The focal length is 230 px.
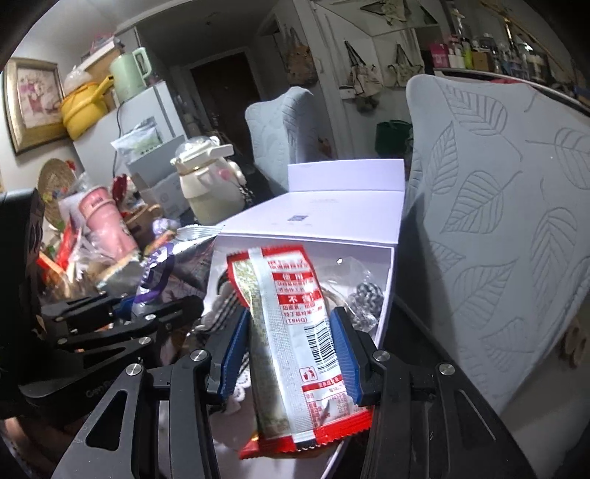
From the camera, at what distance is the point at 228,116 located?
308.6cm

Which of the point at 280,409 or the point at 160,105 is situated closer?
the point at 280,409

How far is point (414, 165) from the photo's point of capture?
0.356m

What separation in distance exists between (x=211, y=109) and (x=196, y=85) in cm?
51.2

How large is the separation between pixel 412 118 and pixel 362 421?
1.467ft

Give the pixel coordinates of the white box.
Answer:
(386, 285)

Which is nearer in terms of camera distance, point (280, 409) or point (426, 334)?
point (280, 409)

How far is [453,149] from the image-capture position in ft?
0.897

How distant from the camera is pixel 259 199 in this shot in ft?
1.479

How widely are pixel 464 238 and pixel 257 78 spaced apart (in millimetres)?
3778

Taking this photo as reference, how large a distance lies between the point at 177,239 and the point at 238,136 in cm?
373.1

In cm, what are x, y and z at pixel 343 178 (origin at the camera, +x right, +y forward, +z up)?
(9.1, 37.5, 12.7)

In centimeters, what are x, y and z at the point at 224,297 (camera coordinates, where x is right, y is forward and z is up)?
(-4.5, 14.6, -3.1)

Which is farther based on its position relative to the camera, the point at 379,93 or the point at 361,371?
the point at 379,93

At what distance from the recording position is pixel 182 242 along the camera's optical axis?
14.9 centimetres

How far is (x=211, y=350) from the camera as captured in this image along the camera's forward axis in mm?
81

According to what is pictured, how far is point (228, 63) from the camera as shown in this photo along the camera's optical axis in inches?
100.54

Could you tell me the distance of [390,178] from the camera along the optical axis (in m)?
0.337
